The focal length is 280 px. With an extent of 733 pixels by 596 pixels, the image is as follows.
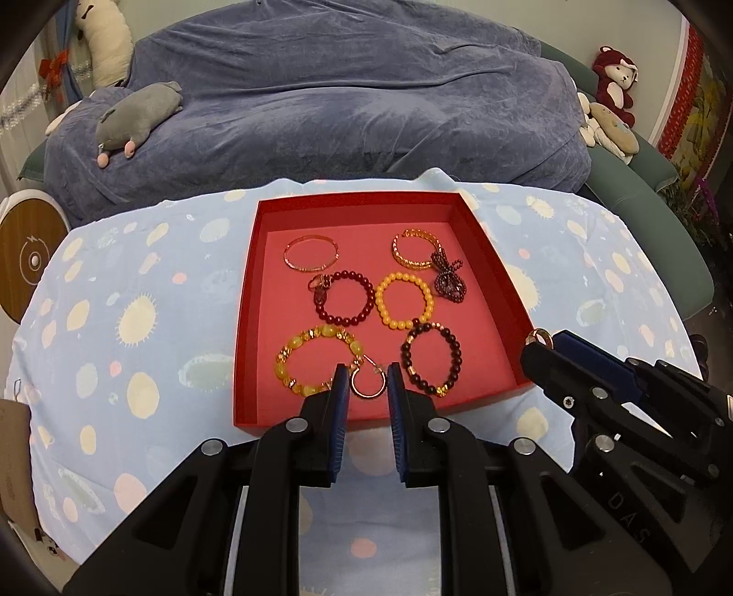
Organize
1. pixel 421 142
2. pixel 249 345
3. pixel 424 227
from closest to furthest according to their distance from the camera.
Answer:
1. pixel 249 345
2. pixel 424 227
3. pixel 421 142

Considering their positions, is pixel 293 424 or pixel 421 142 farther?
pixel 421 142

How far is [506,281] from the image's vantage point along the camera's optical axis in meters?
0.246

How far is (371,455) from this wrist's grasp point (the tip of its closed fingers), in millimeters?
108

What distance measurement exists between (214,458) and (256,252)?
23.8 cm

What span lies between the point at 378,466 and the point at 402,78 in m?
1.251

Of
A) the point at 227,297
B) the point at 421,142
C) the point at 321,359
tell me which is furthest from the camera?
the point at 421,142

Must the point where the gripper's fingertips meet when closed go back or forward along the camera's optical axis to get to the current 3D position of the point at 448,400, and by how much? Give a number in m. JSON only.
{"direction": "forward", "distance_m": 0.092}

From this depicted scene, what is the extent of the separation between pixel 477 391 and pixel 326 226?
0.248 m

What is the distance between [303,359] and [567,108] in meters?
1.479

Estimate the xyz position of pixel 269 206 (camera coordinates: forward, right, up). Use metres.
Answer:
(0.295, -0.110, 0.104)

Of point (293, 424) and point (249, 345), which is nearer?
point (293, 424)

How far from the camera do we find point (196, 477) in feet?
0.176

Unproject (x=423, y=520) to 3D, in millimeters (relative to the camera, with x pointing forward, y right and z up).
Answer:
(164, 43, -171)

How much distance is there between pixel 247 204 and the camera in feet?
1.179

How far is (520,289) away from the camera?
0.971ft

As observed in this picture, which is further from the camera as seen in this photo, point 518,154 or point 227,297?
point 518,154

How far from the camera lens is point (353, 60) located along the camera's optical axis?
832 mm

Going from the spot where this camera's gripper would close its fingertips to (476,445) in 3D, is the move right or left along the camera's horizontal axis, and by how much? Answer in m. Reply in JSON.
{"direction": "right", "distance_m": 0.031}

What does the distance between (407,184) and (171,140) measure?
0.796 metres

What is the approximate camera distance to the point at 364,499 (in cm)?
17.3

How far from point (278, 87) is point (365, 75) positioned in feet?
1.152

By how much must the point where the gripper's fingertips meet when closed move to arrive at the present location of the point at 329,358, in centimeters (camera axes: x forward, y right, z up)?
(10.9, -3.3, -1.7)

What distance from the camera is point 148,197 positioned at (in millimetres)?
682

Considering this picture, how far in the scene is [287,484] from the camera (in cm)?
5.6

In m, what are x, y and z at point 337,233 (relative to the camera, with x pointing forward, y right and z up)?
(0.330, -0.035, 0.077)

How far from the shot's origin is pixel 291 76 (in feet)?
2.759
